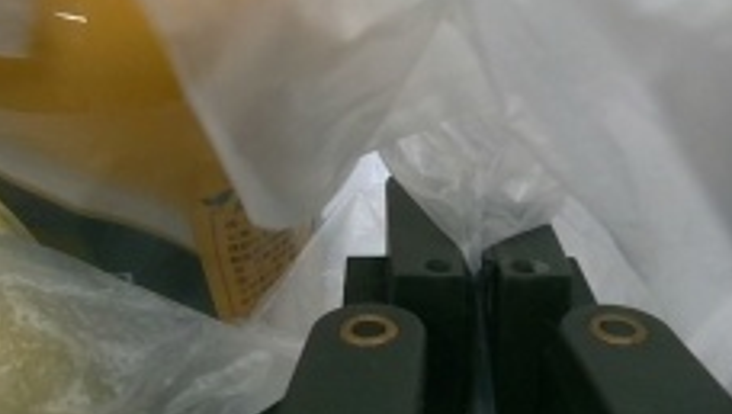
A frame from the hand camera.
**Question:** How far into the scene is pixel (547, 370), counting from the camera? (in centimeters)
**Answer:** 7.7

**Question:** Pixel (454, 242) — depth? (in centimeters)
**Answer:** 9.0

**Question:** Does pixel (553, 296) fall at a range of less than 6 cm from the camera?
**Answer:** no

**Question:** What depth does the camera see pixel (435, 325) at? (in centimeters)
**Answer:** 8.3

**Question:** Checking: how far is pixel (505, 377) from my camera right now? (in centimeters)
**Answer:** 8.1

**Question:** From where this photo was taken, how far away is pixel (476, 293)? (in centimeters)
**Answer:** 8.8

